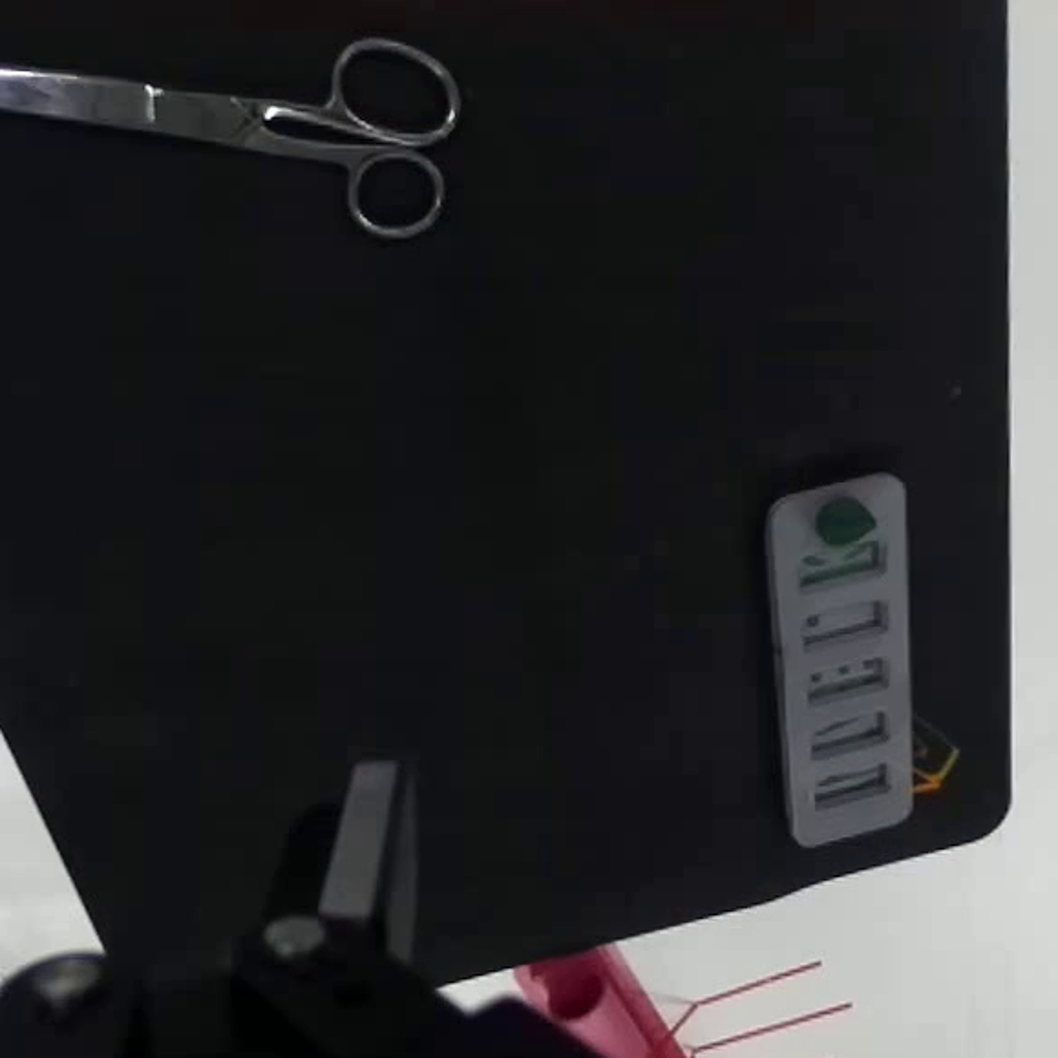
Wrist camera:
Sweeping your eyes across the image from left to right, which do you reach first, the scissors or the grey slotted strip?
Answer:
the scissors
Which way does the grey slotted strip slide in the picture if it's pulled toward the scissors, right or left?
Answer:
left
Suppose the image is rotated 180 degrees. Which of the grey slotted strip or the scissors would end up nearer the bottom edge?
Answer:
the scissors
